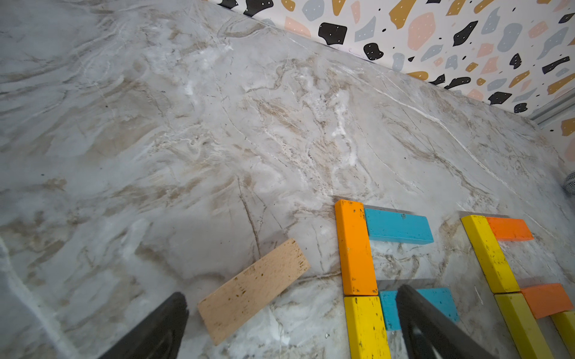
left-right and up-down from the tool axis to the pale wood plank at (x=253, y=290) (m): left by 0.024 and down by 0.049
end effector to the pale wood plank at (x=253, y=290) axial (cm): 4.3
